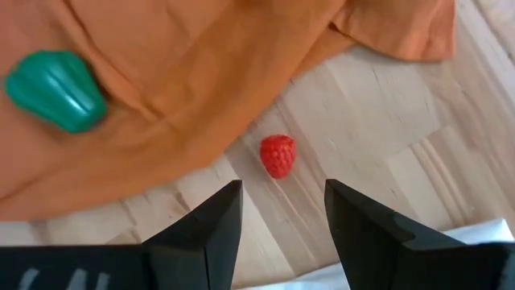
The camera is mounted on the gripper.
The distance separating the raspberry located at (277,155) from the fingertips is 4.9cm.
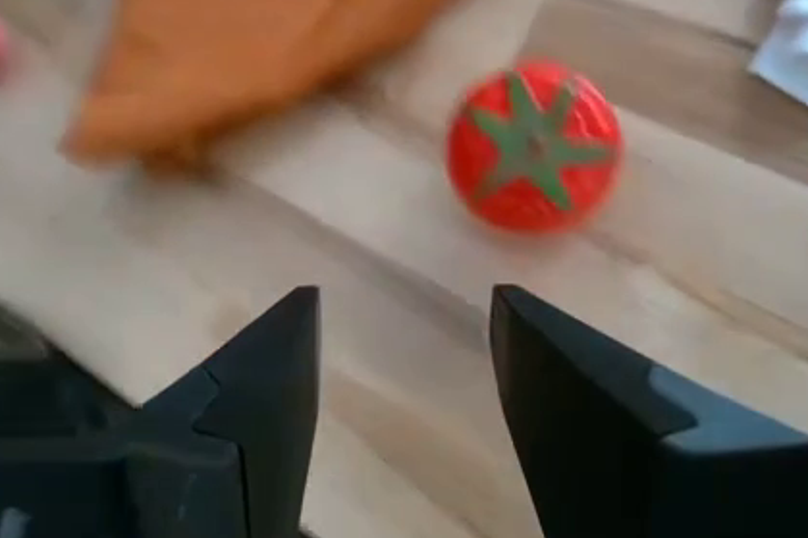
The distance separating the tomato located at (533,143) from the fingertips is 9.1cm.
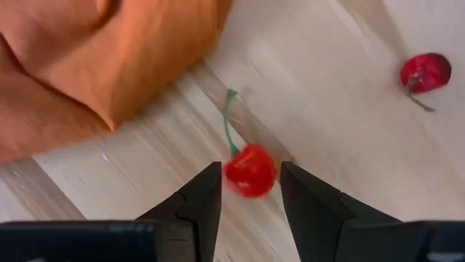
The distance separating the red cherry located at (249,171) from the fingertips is 0.3cm.
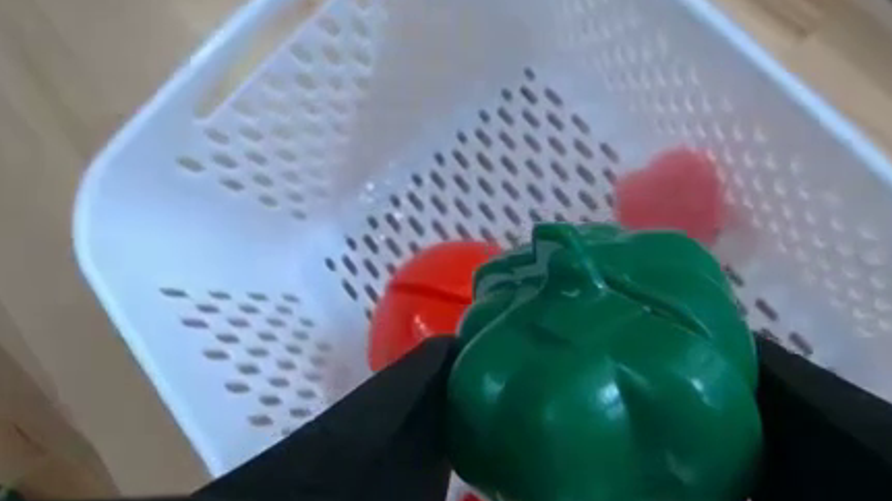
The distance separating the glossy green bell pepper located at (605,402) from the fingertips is 3.0cm.
